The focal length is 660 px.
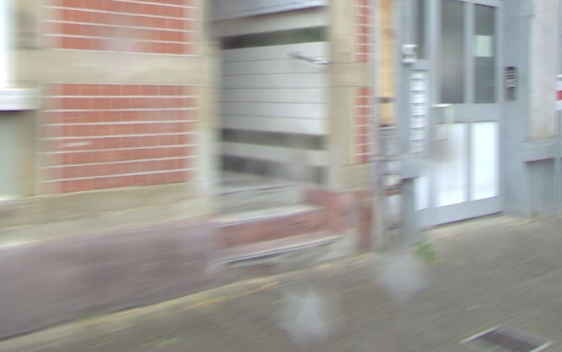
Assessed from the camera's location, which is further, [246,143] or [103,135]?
[246,143]

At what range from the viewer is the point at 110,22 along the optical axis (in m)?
3.85

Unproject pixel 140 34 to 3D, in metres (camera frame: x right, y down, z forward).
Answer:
(-0.86, -0.83, 3.98)

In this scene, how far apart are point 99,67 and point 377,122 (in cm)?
246

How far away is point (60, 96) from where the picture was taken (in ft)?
12.1

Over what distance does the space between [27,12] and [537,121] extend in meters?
5.47

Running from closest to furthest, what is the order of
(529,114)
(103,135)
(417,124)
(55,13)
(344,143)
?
1. (55,13)
2. (103,135)
3. (344,143)
4. (417,124)
5. (529,114)

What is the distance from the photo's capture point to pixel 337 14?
521cm

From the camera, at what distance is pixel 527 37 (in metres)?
6.86

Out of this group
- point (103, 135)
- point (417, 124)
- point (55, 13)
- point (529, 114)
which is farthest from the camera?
point (529, 114)

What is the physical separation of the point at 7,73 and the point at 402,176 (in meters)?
3.16

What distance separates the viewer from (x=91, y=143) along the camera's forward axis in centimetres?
384

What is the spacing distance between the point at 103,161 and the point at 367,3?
8.39 feet

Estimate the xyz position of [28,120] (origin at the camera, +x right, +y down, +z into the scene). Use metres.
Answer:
(-1.37, -0.29, 3.58)

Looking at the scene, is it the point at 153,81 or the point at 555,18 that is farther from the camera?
the point at 555,18

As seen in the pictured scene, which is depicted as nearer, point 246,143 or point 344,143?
point 344,143

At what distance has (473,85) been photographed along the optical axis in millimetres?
7083

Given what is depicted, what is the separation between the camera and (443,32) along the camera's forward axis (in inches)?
248

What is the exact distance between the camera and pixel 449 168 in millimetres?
6500

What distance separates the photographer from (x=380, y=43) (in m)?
5.39

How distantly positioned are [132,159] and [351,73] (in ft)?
6.58

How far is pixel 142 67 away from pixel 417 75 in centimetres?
296

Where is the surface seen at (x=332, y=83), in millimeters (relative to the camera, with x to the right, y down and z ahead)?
(414, -718, 5285)
